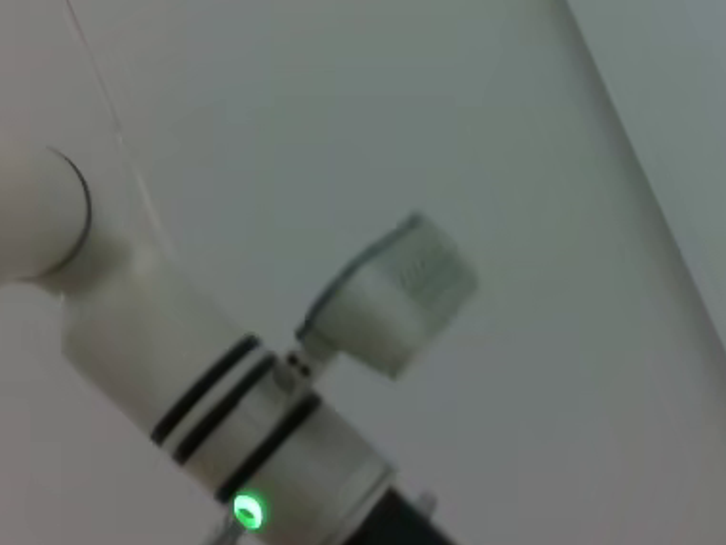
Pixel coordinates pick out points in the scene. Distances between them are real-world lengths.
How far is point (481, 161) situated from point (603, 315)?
6.30 inches

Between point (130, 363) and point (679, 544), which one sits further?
point (679, 544)

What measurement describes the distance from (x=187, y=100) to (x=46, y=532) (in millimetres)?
324

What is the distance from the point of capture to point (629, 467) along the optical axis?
3.034 feet

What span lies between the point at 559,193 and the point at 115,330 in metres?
0.514

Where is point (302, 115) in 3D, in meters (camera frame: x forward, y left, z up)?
(0.892, 0.047, 0.121)

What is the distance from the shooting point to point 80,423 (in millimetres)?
858

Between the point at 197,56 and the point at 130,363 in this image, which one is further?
the point at 197,56

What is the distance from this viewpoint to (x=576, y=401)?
0.920 metres

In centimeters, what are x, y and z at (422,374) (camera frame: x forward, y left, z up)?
(90.2, -4.6, -7.9)

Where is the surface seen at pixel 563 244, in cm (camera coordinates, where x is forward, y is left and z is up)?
(92.1, -16.1, 2.2)

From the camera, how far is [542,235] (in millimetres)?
918

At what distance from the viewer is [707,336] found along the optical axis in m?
0.937

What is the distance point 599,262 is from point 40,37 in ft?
1.507

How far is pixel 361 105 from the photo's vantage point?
2.949ft

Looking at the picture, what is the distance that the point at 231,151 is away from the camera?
0.883 metres

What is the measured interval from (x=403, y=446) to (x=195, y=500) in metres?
0.157

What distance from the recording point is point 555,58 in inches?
36.26

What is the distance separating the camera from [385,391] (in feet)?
2.944

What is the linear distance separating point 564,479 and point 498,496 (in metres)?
0.056
